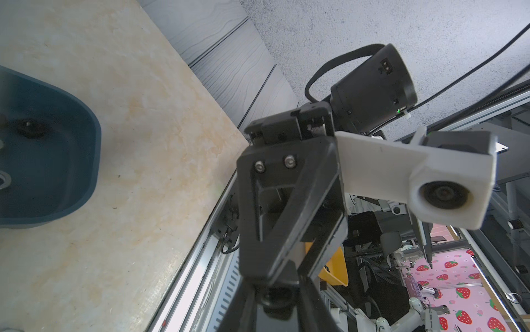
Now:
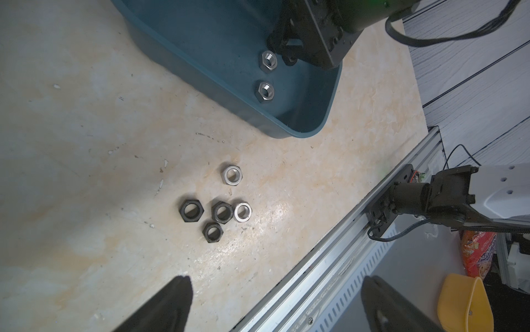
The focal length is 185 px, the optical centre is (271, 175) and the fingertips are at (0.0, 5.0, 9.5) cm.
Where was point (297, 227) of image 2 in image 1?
[126, 299]
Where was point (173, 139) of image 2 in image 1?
out of view
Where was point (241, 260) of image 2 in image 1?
out of view
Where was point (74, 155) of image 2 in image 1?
out of view
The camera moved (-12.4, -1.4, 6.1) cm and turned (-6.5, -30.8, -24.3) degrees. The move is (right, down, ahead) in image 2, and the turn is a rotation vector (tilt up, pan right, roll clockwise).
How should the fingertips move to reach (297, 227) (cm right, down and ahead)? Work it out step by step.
Match in image 1: (126, 299)
Lens distortion: small
Corrected for the turn = (126, 299) rotated by (6.5, 30.8, 24.3) degrees = (226, 213)
Shift in x = 226 - 297 = -71 px
Pixels from centre = 226 - 271 = -45 px
Depth = (focal length × move right - pixels from centre × move ahead) / shift = (185 × (-12.4) - (-45) × 6.1) / (-71) = (-2294 - (-274.5)) / (-71) = -2019.5 / (-71) = 28.4 cm
Right of the camera ≈ 4.0 cm
Down from the camera ≈ 7.5 cm
Offset = (right, down, depth) - fingertips = (4.0, 7.5, 28.4) - (0.0, 5.0, 9.5) = (4.0, 2.5, 18.9) cm
Would closing now pinch that exact spot? no
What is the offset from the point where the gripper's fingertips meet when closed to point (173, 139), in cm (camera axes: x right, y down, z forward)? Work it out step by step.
Match in image 1: out of view, so can't triangulate
Depth by eye ≈ 20.8 cm
Right of the camera ≈ -11.0 cm
Down from the camera ≈ -3.8 cm
Offset = (right, down, depth) - fingertips = (-11.0, -3.8, 20.8) - (0.0, 5.0, 9.5) = (-11.0, -8.8, 11.3) cm
Would closing now pinch that exact spot? no
